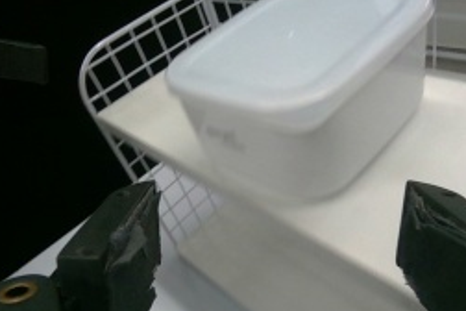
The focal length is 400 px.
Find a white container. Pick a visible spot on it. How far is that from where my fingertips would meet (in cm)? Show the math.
Where the fingertips would meet: at (277, 210), depth ≈ 11.2 cm
White container: at (296, 84), depth ≈ 18.2 cm
Ahead = object depth - fingertip depth = 18.2 - 11.2 = 7.0 cm
Right of the fingertips ≈ 1.4 cm
Down from the fingertips ≈ -5.3 cm
Total distance = sqrt(ahead^2 + right^2 + down^2) = sqrt(7.0^2 + 1.4^2 + (-5.3)^2) = 8.9 cm
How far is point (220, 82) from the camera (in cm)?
20.2
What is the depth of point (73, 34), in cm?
84.9
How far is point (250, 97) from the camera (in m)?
0.183
